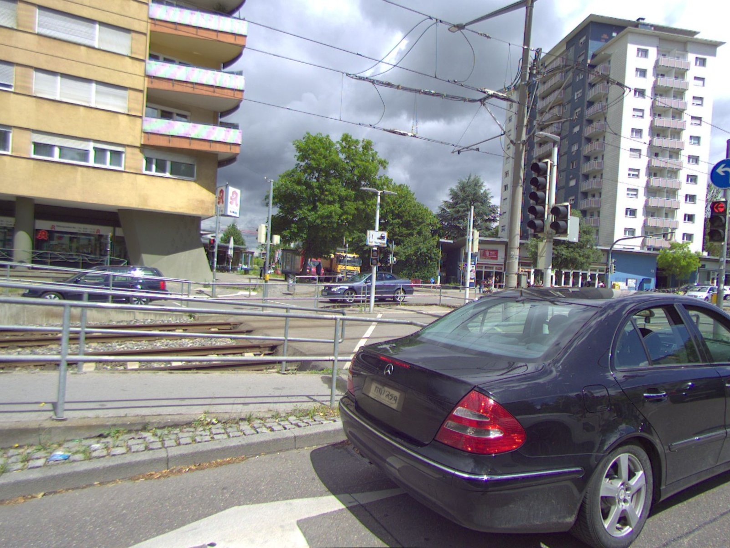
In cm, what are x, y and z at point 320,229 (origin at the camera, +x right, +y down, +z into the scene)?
(-324, -316, 3295)

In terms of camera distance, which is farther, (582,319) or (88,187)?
(88,187)

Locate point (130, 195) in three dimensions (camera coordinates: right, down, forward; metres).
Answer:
(-11.93, -3.84, 23.14)

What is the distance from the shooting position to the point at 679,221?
65.4 metres

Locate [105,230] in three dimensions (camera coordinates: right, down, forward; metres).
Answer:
(-14.96, -2.42, 26.26)

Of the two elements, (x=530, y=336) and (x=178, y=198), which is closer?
(x=530, y=336)

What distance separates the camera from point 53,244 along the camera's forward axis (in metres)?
25.4

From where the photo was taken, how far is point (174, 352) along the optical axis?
813 cm

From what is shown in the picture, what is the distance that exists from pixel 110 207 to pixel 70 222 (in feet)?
7.32

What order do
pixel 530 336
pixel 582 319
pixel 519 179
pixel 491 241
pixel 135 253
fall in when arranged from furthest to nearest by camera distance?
pixel 491 241 > pixel 135 253 > pixel 519 179 > pixel 530 336 > pixel 582 319

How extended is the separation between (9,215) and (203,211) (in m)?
9.88

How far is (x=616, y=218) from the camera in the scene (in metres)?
64.1

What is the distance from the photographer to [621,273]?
6063cm

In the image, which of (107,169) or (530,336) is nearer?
(530,336)

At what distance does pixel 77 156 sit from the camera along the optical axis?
2246 cm

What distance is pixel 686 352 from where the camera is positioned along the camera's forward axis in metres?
3.12

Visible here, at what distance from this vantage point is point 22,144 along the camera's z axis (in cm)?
2125

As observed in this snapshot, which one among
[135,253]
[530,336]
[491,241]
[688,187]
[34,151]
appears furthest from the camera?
[688,187]

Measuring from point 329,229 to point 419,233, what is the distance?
127 ft

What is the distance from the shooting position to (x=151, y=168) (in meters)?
23.6

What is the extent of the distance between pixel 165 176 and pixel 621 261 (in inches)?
2309

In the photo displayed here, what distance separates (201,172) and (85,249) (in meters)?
8.13

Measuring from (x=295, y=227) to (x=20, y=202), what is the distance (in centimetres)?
1480
